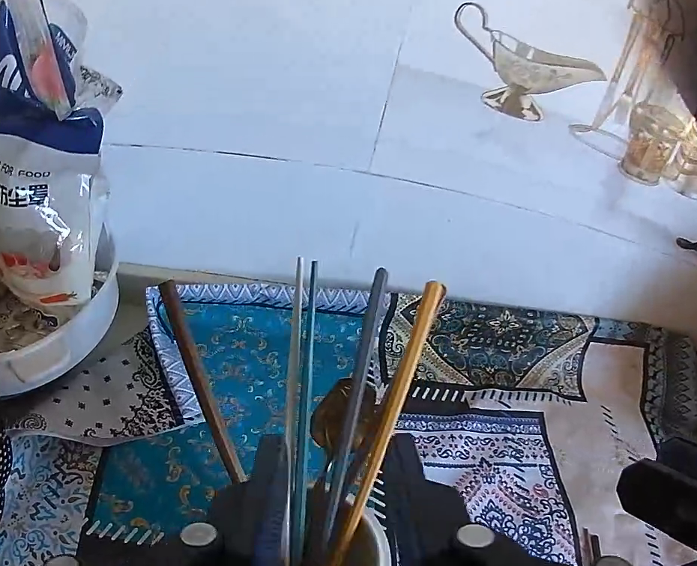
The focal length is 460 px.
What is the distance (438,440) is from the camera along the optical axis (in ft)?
1.244

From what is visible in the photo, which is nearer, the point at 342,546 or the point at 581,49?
the point at 342,546

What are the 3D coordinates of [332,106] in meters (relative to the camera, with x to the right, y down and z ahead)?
(-0.012, -0.134, 0.333)

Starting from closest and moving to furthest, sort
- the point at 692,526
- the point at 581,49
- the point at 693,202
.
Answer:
the point at 692,526
the point at 581,49
the point at 693,202

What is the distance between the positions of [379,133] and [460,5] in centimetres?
12.0

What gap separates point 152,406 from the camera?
1.140ft

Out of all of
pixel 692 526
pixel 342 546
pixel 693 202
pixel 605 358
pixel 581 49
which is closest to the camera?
pixel 692 526

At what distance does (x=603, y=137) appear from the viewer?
0.337 meters

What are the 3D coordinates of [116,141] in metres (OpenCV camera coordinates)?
(-0.191, -0.123, 0.339)

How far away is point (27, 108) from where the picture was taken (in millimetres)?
202

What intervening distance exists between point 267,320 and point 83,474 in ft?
0.733

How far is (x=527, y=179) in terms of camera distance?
36.8cm

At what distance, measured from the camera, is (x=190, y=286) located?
15.79 inches

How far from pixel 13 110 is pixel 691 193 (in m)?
0.555

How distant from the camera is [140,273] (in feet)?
1.346

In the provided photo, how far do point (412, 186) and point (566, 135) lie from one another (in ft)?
0.459

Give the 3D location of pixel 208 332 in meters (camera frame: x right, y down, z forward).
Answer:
(-0.133, 0.046, 0.424)

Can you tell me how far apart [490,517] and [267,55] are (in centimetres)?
39.8

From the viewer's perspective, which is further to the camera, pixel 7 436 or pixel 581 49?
pixel 581 49

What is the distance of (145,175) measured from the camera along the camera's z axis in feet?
1.180

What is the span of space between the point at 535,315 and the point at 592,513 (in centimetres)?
20.6

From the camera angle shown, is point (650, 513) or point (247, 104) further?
point (247, 104)

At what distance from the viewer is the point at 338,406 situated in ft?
0.757
